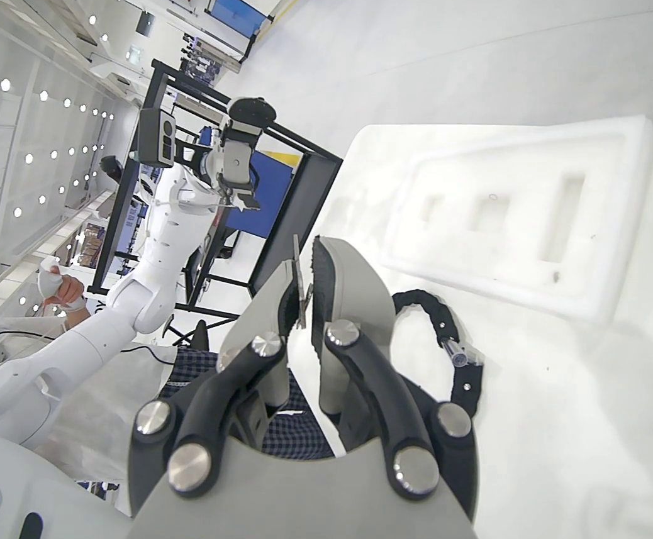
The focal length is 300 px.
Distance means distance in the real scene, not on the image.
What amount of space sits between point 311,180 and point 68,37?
21.231ft

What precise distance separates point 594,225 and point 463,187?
0.557ft

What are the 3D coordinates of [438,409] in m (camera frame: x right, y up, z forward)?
(0.027, -0.034, 0.074)

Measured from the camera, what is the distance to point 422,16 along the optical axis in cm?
166.0

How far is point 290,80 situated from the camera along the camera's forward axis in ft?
10.014

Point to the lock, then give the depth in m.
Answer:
[448, 344], 0.388 m

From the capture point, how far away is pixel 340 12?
256.6 cm

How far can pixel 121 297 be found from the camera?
55.8cm

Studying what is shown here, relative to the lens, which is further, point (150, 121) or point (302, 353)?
point (302, 353)

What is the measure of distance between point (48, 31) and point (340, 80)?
4.658 meters

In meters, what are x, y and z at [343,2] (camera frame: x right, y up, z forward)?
(0.158, 2.479, 2.567)

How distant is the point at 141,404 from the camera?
0.709 metres

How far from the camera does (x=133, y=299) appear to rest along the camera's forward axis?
1.840 feet

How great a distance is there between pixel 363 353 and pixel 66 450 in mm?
863

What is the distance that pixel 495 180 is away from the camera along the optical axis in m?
0.383

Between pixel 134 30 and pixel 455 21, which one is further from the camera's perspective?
pixel 134 30

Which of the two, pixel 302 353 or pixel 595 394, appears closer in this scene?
pixel 595 394

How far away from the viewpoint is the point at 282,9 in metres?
4.127
